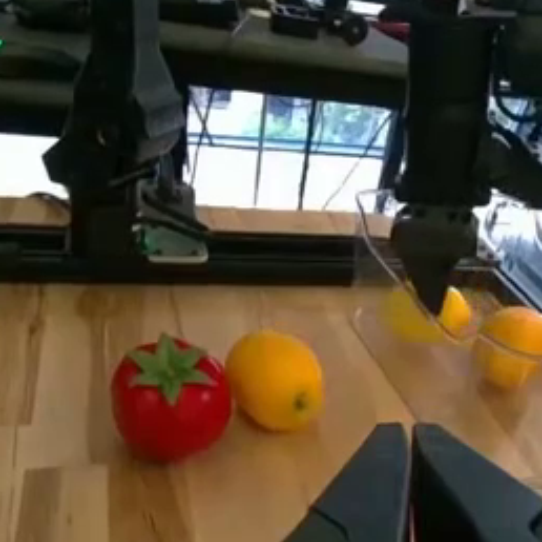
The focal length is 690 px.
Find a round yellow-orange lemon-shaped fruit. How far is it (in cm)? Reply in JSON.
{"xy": [274, 374], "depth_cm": 42.5}
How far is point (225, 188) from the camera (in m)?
3.25
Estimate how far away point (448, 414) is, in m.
0.50
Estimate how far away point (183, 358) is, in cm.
39.3
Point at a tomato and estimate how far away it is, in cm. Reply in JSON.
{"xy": [167, 387], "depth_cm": 37.7}
